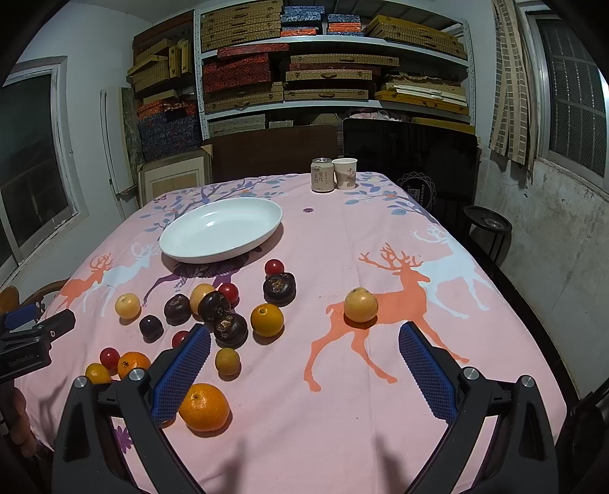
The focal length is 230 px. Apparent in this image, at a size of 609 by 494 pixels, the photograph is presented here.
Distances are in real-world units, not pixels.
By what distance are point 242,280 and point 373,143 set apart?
129.0cm

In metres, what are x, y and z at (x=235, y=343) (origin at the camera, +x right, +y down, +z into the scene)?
(-0.080, 0.095, 0.243)

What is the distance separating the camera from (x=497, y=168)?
1111 mm

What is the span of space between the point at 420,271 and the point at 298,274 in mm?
189

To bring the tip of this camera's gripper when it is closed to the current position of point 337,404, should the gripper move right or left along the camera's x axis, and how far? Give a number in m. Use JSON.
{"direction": "right", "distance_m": 0.027}

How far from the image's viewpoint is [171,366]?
0.071 m

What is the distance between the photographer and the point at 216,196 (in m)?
0.674

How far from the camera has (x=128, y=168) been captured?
1.303 meters

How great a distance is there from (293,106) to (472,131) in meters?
1.263

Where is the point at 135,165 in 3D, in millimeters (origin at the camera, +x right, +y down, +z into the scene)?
(-1339, -732, 1366)

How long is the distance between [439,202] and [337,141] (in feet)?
2.717

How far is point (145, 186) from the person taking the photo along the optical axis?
139.4 centimetres

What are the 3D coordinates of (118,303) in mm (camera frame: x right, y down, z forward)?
(-280, 65, 262)

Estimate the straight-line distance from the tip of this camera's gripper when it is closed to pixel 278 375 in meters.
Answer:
0.121

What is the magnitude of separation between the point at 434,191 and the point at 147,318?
168.5 centimetres

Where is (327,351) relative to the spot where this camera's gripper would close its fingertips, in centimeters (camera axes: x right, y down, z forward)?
(2.1, 6.2, 10.7)

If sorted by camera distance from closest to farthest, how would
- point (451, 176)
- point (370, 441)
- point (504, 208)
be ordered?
point (370, 441) → point (504, 208) → point (451, 176)

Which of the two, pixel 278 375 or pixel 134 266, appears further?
pixel 134 266

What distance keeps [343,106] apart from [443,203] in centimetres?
97.0

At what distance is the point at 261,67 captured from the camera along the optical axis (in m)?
1.018

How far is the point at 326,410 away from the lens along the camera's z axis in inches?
7.07

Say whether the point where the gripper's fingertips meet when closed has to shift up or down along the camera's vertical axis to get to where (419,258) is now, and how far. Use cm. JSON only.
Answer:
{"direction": "up", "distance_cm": 3.7}

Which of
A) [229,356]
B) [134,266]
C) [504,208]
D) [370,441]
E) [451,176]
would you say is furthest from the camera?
[451,176]

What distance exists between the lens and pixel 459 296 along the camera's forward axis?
27.5cm

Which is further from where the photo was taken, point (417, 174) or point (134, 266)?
point (417, 174)

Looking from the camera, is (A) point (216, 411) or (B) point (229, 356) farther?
(B) point (229, 356)

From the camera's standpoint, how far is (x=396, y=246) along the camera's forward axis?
39.1 cm
